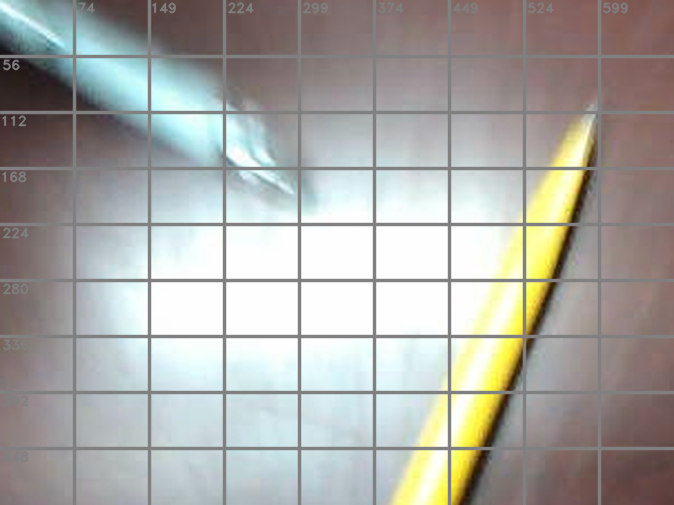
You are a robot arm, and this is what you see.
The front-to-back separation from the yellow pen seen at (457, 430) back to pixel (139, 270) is 27 mm.
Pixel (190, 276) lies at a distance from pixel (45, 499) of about 46 mm.
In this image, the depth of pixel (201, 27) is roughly 200 mm.
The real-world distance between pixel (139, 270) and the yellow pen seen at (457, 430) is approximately 67 mm.
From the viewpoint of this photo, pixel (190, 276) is 188 mm away.
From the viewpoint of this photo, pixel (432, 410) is 172 mm away.
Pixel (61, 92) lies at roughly 202 mm from the camera.
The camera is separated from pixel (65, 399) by 187 mm.
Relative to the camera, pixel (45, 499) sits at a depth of 184 mm.
